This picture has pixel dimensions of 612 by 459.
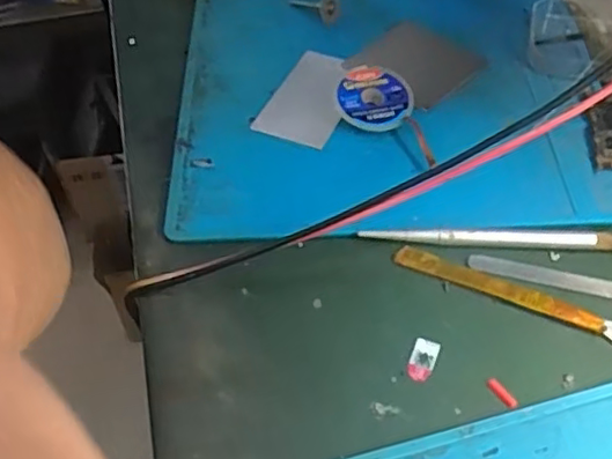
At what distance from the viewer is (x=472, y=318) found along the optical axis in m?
0.309

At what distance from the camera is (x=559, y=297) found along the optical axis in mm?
312

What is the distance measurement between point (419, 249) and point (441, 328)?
0.045m

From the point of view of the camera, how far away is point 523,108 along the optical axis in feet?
1.298

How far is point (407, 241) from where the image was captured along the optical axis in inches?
13.23

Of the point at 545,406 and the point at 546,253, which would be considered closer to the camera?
the point at 545,406

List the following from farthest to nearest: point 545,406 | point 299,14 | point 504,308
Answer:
point 299,14 > point 504,308 > point 545,406

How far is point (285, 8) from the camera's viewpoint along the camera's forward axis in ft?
1.136

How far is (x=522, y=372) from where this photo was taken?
0.289 m

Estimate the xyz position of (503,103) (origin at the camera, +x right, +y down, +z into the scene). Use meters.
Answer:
(0.114, -0.073, 0.395)

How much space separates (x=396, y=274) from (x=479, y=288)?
1.54 inches

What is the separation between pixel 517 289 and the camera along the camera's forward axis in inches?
12.35

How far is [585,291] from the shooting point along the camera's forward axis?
31.4 centimetres

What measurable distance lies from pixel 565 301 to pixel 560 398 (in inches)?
1.97

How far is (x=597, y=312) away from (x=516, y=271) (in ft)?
0.132

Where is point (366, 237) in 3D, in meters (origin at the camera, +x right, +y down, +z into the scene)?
(0.030, 0.004, 0.339)

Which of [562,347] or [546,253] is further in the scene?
[546,253]

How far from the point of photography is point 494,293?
31.5cm

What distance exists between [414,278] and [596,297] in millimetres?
83

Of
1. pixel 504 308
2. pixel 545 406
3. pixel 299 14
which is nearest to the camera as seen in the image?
pixel 545 406

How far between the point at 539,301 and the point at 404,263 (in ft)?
0.211

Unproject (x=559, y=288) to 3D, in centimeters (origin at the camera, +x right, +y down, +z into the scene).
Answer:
(11.7, 2.7, 31.6)
